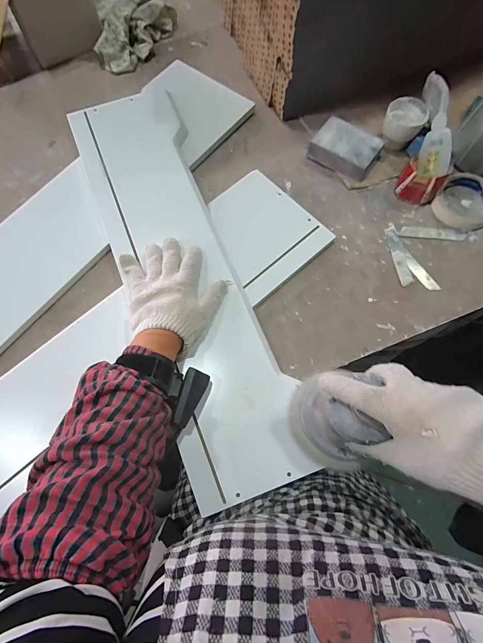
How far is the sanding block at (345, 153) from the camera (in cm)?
49.8
